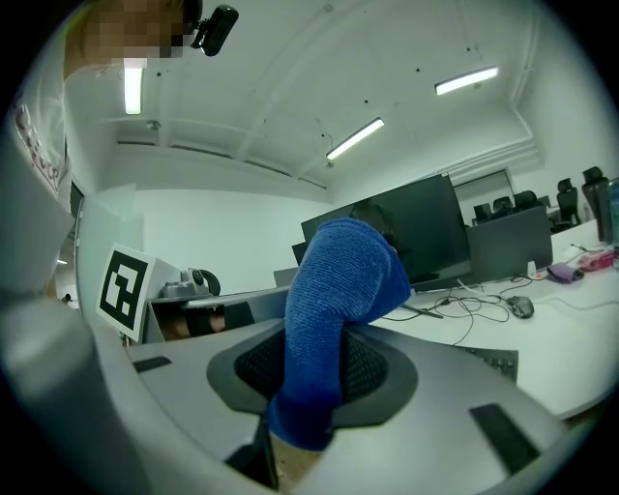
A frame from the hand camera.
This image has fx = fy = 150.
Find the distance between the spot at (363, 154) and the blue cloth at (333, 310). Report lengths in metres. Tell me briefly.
I get 3.99 metres.
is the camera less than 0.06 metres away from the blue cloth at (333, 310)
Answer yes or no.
no
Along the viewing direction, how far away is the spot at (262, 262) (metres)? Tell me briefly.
The spot at (262, 262) sits about 2.31 metres away.
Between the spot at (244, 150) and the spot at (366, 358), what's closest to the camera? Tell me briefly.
The spot at (366, 358), by the look of it.
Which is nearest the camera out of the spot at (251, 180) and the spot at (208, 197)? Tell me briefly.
Pretty sure it's the spot at (208, 197).
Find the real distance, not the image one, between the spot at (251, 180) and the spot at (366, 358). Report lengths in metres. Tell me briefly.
Roughly 3.17 metres.
